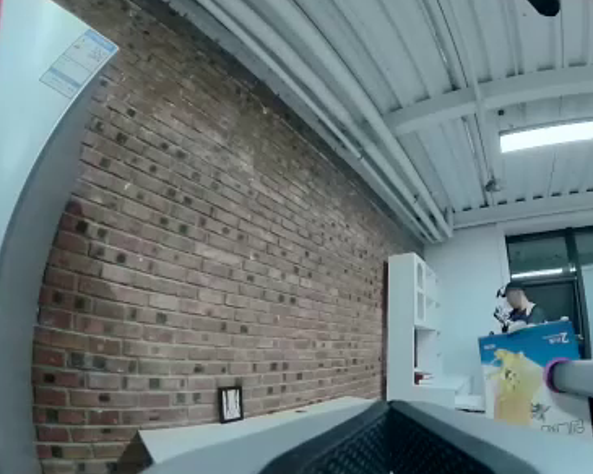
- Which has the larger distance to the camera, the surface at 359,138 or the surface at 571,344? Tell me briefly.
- Farther: the surface at 359,138
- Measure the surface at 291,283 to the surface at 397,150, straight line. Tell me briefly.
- That's roughly 1.30 m.
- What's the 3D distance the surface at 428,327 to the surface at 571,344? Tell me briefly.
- About 2.28 m apart.
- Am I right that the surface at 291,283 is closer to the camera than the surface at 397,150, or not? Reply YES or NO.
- YES
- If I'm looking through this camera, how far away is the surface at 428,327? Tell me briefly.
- It's about 1.99 m away.
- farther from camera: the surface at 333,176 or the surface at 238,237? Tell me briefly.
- The surface at 333,176, by depth.
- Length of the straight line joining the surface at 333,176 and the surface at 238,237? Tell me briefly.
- It comes to 1.00 m.
